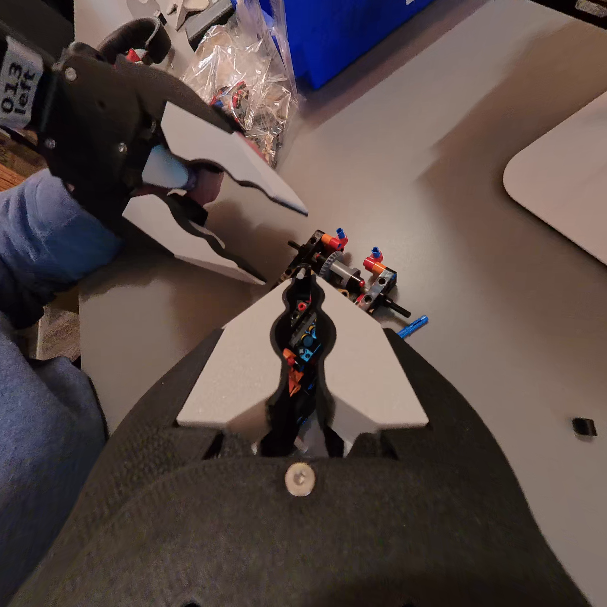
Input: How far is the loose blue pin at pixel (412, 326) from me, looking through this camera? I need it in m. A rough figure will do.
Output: The loose blue pin at pixel (412, 326) sits about 0.18m away.
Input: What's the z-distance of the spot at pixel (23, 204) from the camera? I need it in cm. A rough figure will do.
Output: 27cm.
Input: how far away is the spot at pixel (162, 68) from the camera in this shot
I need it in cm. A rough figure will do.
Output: The depth is 46cm.
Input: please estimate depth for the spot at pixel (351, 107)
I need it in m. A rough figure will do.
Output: About 0.27m.
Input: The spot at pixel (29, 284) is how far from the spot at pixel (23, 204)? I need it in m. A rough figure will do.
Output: Estimated: 0.10m.
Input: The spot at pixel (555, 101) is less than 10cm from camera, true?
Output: No.
